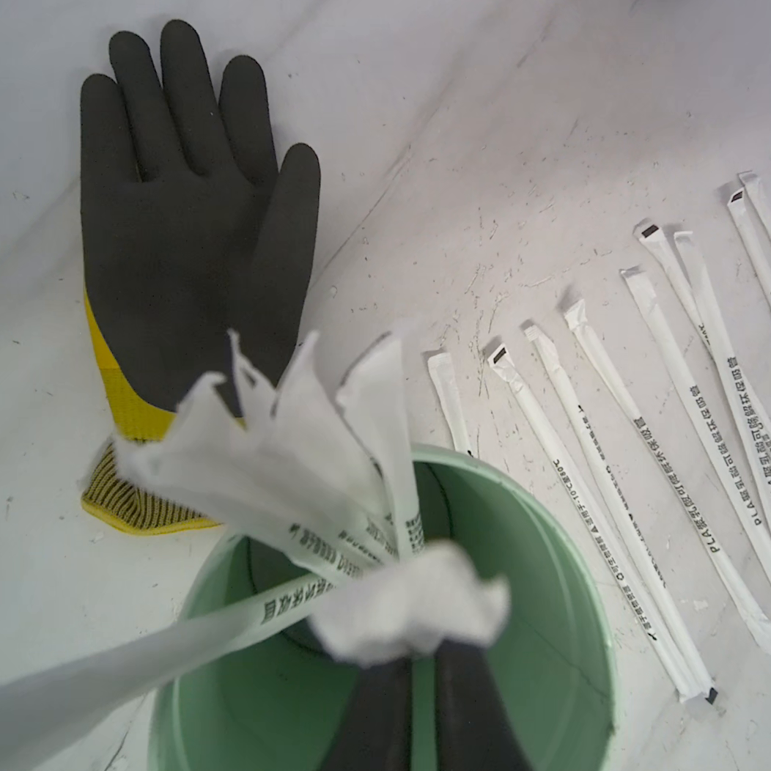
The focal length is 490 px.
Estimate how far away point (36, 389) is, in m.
0.24
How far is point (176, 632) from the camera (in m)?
0.10
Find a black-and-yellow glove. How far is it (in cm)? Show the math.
Pixel: (198, 217)
Opposite edges: (82, 230), (315, 230)
Size in pixels = 315 - 82 = 233 px
Real size ≈ 11.0 cm
Depth = focal length · real size / size in pixels = 490 · 11.0 / 233 = 23.1 cm
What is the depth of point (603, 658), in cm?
12.5
